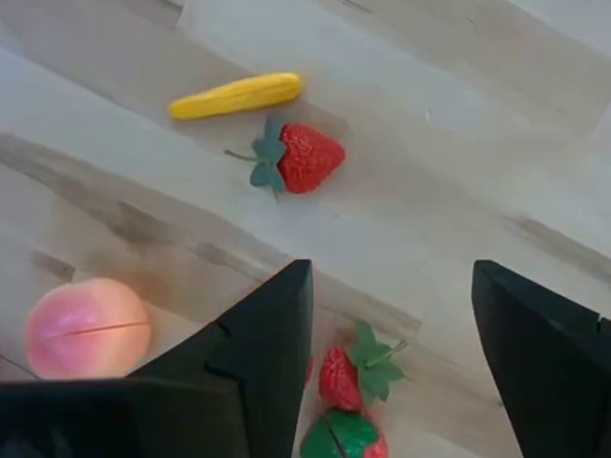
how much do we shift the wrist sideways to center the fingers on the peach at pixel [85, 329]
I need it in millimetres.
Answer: Probably 133 mm to the left.
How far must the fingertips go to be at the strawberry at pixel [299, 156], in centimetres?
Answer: The gap is 11.0 cm.
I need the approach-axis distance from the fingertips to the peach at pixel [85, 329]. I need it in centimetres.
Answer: Roughly 7.6 cm.
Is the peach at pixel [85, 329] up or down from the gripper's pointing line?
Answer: The gripper should go down.
